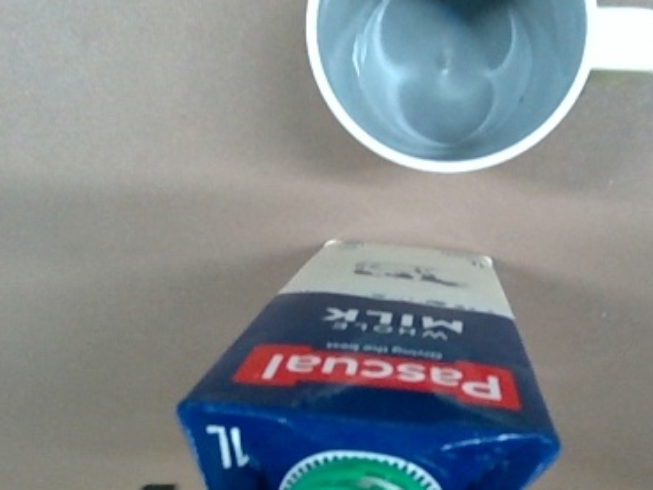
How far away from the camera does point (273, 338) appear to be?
172 mm

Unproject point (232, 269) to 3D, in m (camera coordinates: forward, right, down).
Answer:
(0.317, -0.041, 0.012)

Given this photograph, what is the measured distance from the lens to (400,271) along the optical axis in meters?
0.251

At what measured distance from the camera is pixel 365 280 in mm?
234

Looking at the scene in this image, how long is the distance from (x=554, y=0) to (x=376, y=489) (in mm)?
170

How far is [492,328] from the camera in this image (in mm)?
195

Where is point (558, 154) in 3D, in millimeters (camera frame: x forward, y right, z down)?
(286, 99, -39)

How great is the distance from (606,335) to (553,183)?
0.240 feet

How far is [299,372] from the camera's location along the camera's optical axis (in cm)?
15.2

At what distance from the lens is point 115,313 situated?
330 millimetres

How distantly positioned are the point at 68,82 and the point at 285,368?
216 mm

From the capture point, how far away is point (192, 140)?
0.311 m

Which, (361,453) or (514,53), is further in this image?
(514,53)

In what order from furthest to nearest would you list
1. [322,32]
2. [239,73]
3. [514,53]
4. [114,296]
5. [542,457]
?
[114,296] → [239,73] → [514,53] → [322,32] → [542,457]

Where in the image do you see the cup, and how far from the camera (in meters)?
(445, 25), 0.285 meters

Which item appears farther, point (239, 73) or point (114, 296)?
point (114, 296)

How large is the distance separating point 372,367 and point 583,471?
201 millimetres

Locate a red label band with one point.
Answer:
[374, 375]

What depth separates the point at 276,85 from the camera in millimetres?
301
